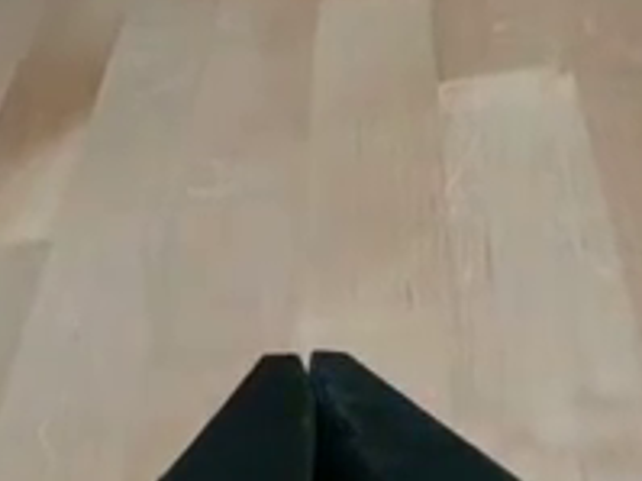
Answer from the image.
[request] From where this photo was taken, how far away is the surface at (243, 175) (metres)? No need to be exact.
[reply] The depth is 0.38 metres.
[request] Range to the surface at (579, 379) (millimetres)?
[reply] 287 millimetres from the camera.
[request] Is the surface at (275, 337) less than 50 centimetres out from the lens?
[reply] Yep.
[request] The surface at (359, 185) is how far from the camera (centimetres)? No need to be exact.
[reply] It's about 36 centimetres away.
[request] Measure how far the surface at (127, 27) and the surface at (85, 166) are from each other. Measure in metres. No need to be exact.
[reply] About 0.10 metres, straight-line.
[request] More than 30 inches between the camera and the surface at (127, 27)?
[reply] Nope.
